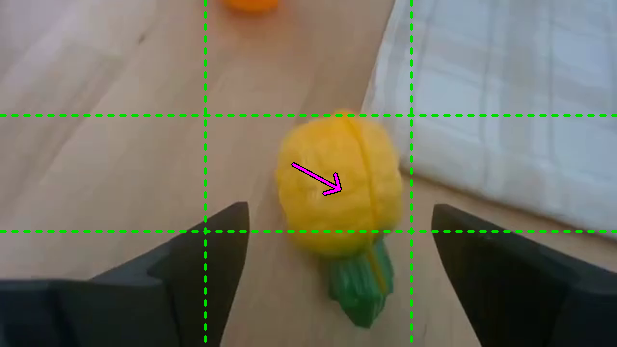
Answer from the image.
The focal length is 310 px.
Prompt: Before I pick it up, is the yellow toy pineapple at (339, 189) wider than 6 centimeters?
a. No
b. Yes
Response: a. No

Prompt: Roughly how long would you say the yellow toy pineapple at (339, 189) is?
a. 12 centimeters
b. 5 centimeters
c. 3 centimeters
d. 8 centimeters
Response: d. 8 centimeters

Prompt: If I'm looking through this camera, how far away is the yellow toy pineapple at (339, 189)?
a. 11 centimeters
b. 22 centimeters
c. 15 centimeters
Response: a. 11 centimeters

